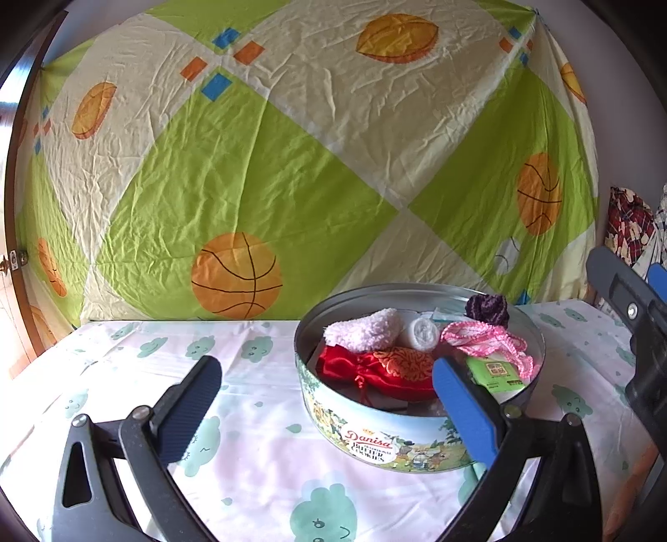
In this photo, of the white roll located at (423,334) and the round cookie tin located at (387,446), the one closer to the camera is the round cookie tin.
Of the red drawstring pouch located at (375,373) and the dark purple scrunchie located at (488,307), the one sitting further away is the dark purple scrunchie.
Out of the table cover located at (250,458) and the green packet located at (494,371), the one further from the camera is the green packet.
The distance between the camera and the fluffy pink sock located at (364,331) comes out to 21.3 centimeters.
